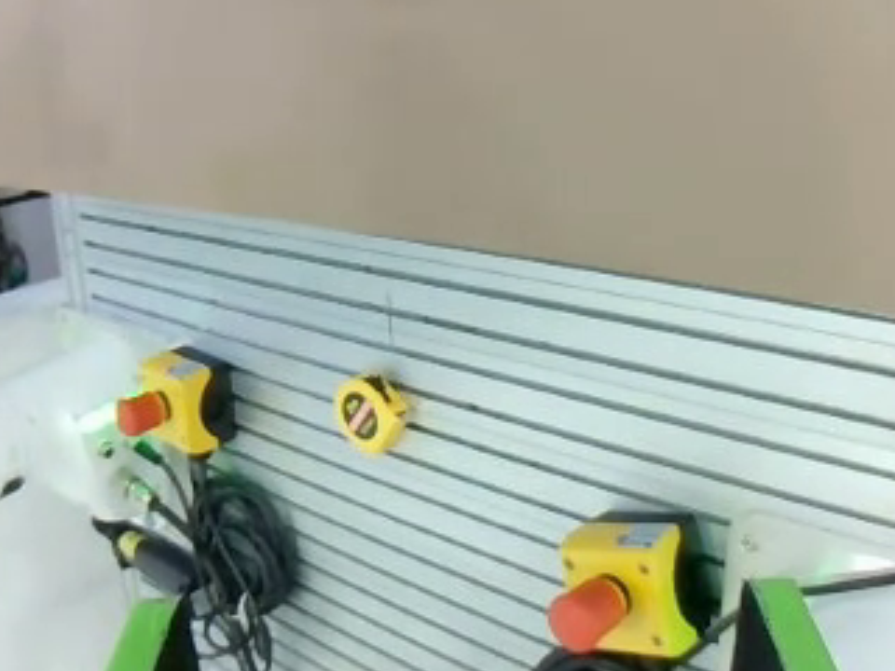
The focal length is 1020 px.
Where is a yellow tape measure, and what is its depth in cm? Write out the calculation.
Location: (373, 412)
Endpoints: (347, 381), (393, 442)
Size in the image = sqrt((393 - 347)**2 + (442 - 381)**2) = 76 px
Real size ~ 5.9 cm
Distance from the camera = focal length * real size / size in the image = 1020 * 5.9 / 76 = 79.2 cm
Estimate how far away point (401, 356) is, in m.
0.77
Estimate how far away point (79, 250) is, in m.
1.06
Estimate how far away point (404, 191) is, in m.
0.53
